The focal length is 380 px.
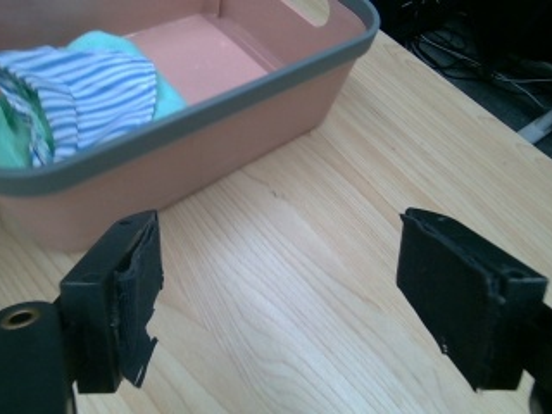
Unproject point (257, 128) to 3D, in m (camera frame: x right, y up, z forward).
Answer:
(-0.012, 0.051, 0.243)

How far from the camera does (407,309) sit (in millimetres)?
247

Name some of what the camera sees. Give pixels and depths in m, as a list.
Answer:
- bin [228,111]: 0.196 m

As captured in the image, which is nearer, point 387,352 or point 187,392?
point 187,392

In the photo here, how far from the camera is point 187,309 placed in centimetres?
21.6

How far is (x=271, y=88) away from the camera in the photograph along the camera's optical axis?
20.9 cm

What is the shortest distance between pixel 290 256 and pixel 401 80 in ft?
0.777

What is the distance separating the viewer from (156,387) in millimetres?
190

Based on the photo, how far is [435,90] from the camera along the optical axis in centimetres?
38.5

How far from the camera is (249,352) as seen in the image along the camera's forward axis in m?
0.211

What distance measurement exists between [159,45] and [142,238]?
0.998 ft

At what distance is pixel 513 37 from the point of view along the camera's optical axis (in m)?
1.326

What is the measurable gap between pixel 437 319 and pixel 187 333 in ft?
0.514

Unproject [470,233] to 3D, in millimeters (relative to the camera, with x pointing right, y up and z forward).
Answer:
(42, -6, 84)

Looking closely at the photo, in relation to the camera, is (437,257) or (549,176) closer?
(437,257)

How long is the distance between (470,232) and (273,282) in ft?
0.538

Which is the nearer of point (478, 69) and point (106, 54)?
point (106, 54)

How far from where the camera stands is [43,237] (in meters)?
0.196
